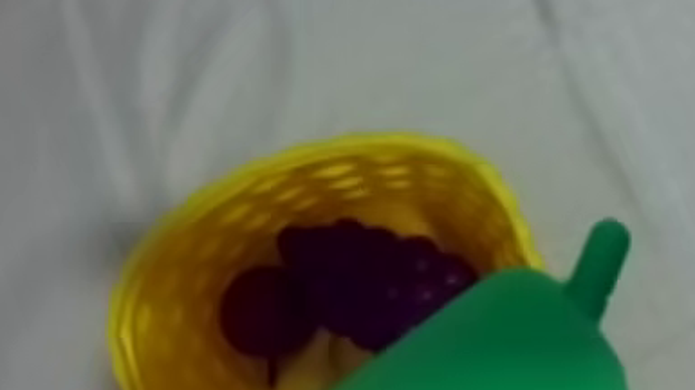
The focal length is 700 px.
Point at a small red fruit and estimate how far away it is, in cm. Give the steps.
Location: (257, 313)
Opposite edges: (240, 274), (284, 357)
Apparent size = sqrt((284 - 240)**2 + (357 - 274)**2) = 94 px
Actual size ~ 4.9 cm
Distance = focal length * actual size / apparent size = 700 * 4.9 / 94 = 36.5 cm
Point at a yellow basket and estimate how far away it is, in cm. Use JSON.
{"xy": [152, 300], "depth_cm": 30.3}
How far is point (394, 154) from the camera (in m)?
0.287
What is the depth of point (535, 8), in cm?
37.3
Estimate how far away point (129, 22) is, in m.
0.413
